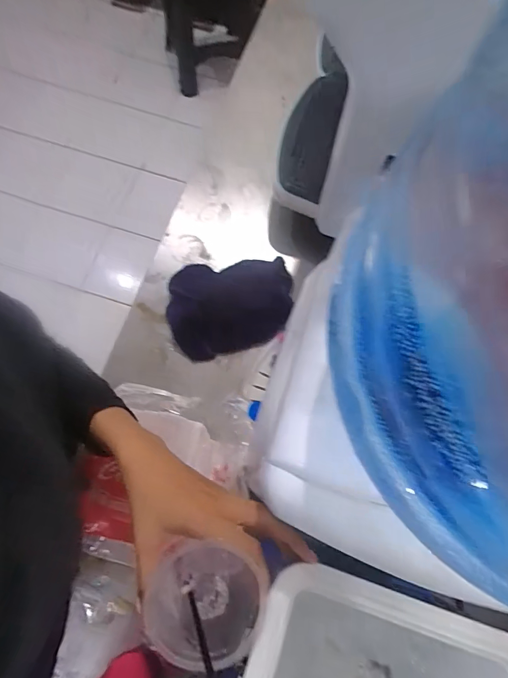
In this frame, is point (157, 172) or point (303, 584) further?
point (157, 172)

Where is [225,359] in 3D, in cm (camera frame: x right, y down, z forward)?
(-4.6, 3.3, 63.3)

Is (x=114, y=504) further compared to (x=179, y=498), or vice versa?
(x=114, y=504)

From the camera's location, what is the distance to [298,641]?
0.347m

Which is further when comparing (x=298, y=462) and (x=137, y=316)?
(x=137, y=316)

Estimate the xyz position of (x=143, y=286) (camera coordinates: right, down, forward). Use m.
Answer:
(-0.187, -0.089, 0.672)

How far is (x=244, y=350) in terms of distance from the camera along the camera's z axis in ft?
2.086

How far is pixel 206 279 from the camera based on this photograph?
0.650m

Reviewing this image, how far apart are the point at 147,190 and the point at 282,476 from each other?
1.817 m

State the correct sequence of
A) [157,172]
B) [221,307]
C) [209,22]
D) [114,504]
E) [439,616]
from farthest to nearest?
[209,22]
[157,172]
[221,307]
[114,504]
[439,616]

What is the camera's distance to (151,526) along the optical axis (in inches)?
12.53

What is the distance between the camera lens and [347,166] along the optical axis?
54.5cm

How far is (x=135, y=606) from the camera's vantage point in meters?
0.518

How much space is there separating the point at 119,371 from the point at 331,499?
0.446 m

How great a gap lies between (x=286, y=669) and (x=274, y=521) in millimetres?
130

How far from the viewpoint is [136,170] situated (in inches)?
70.30

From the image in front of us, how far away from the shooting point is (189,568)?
35.5 cm

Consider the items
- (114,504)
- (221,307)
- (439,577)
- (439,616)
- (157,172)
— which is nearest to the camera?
(439,577)

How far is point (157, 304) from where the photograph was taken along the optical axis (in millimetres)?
648

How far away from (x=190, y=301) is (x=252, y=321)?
4.11 inches

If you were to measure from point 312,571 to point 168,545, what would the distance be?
0.119 meters

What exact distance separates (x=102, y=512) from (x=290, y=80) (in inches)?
36.78

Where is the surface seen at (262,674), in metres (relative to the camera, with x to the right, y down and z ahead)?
(0.007, 0.260, 0.306)
